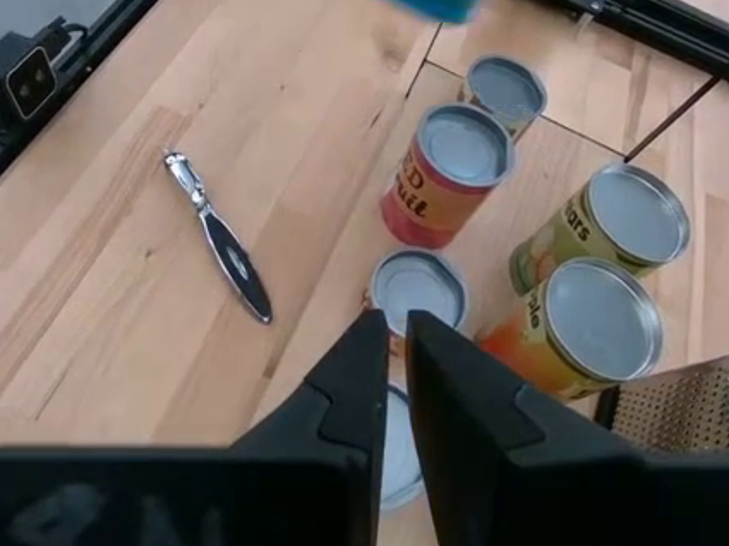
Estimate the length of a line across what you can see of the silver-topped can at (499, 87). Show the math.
Actual size ≈ 6.3 cm
Opposite edges: (470, 66), (538, 116)
Size in the image = sqrt((538 - 470)^2 + (116 - 66)^2) = 84 px
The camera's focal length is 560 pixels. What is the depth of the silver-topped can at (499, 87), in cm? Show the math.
Depth = focal length * actual size / size in the image = 560 * 6.3 / 84 = 42.0 cm
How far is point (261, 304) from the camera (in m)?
0.395
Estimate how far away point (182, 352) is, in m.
0.375
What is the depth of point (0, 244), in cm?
38.2
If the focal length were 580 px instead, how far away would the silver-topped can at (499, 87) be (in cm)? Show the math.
Depth = focal length * actual size / size in the image = 580 * 6.3 / 84 = 43.5 cm
